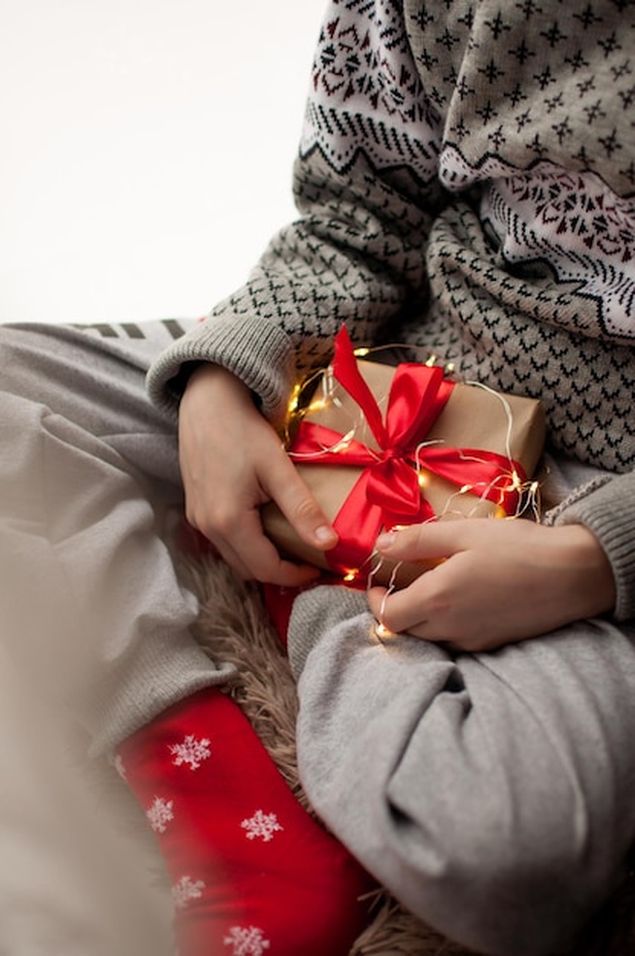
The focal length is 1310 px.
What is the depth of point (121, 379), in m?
0.914
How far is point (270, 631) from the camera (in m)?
0.859
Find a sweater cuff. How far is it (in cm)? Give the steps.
Pixel: (234, 355)
Edges: (150, 367), (293, 358)
Size in pixels = sqrt((293 - 150)^2 + (367 - 358)^2) = 143 px
True size ≈ 9.3 cm
Distance from the camera = focal length * true size / size in pixels = 1310 * 9.3 / 143 = 85.2 cm
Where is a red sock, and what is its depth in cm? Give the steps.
Pixel: (240, 839)
Edges: (157, 720), (316, 955)
Size in pixels = sqrt((316 - 157)^2 + (955 - 720)^2) = 284 px
True size ≈ 16.6 cm
Distance from the camera = focal length * true size / size in pixels = 1310 * 16.6 / 284 = 76.6 cm
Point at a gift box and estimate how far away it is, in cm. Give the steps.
Pixel: (403, 457)
Edges: (263, 509), (541, 411)
Size in pixels = sqrt((541 - 263)^2 + (509 - 411)^2) = 295 px
True size ≈ 18.1 cm
Distance from the camera = focal length * true size / size in pixels = 1310 * 18.1 / 295 = 80.4 cm
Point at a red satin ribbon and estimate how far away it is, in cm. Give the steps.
Pixel: (394, 455)
Edges: (342, 327), (425, 519)
Size in pixels = sqrt((425 - 342)^2 + (519 - 327)^2) = 209 px
True size ≈ 12.8 cm
Distance from the camera = focal length * true size / size in pixels = 1310 * 12.8 / 209 = 80.2 cm
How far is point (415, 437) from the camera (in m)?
0.810
